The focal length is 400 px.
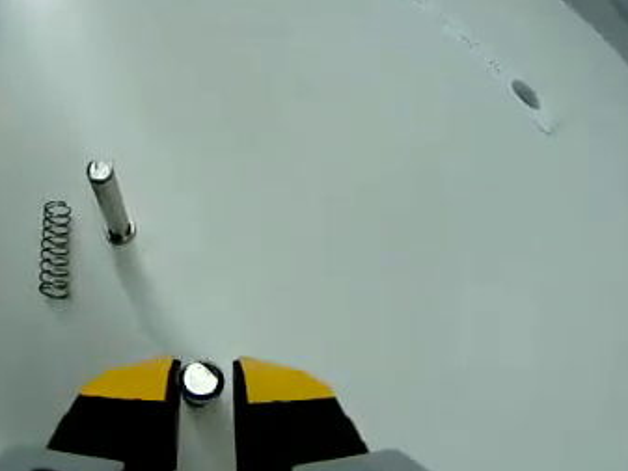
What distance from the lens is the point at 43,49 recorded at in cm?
23.5

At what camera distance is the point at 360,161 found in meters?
0.255

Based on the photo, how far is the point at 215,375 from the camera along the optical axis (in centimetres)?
12.0

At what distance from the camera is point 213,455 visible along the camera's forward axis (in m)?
0.156

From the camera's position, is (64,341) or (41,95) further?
(41,95)

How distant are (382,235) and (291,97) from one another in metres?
0.117

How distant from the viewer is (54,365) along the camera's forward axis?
151 mm

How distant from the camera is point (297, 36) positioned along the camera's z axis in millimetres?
305

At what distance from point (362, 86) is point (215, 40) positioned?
0.406 ft

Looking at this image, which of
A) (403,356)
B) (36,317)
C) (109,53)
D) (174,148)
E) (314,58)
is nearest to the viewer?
(36,317)

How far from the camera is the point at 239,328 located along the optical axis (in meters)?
0.187

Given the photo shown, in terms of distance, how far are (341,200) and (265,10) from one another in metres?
0.205

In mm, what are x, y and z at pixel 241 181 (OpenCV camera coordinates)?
(-42, -31, 224)

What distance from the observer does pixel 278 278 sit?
0.204 m

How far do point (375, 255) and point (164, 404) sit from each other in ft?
0.537

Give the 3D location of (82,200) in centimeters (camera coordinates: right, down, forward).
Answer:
(-12.7, -1.7, 19.1)

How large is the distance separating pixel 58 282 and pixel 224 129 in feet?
0.452

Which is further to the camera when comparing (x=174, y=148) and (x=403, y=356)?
(x=174, y=148)

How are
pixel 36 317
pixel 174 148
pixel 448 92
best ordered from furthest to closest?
pixel 448 92, pixel 174 148, pixel 36 317

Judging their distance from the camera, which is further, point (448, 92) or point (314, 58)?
point (448, 92)

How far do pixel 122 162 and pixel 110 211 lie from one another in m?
0.062

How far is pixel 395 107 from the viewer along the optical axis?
0.950 ft

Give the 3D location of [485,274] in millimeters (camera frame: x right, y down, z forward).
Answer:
(113, 28, 240)
